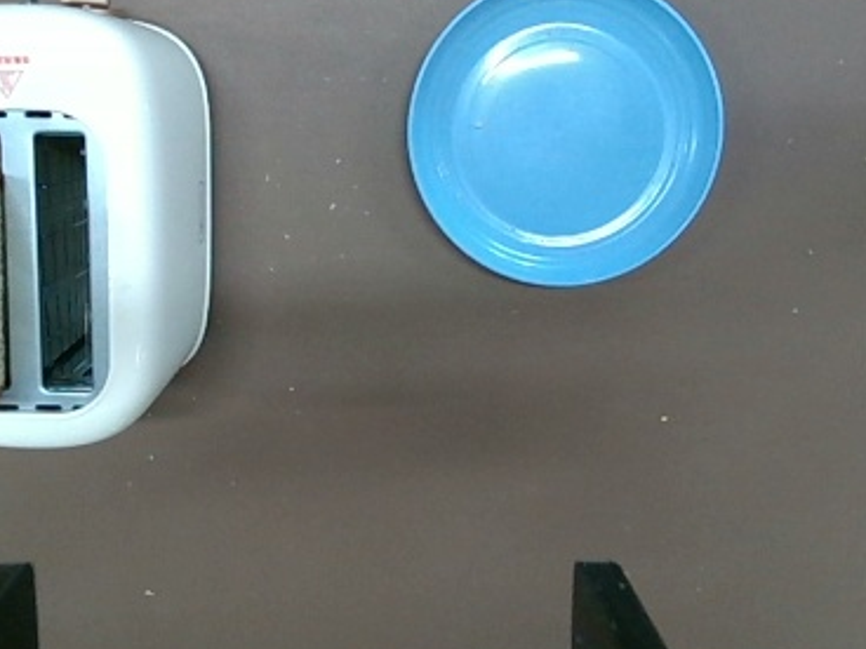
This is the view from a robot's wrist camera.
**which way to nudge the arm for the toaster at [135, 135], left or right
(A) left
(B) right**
(A)

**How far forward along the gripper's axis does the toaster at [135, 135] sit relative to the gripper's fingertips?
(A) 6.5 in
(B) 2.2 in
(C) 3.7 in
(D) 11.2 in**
(D)

